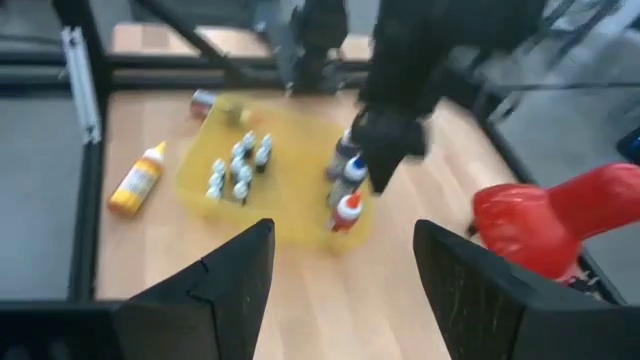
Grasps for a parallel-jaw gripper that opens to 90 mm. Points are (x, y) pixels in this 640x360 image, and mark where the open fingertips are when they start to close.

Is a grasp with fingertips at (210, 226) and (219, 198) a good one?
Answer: Yes

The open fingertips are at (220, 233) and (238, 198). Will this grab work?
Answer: Yes

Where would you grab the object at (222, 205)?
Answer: [[208, 226], [217, 197]]

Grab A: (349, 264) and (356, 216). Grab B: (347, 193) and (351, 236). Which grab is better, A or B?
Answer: B

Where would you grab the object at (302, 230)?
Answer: [[333, 189], [343, 239]]

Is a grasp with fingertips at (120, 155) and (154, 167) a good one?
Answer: No

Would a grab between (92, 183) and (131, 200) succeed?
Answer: No

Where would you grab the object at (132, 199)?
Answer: [[122, 175], [168, 190]]

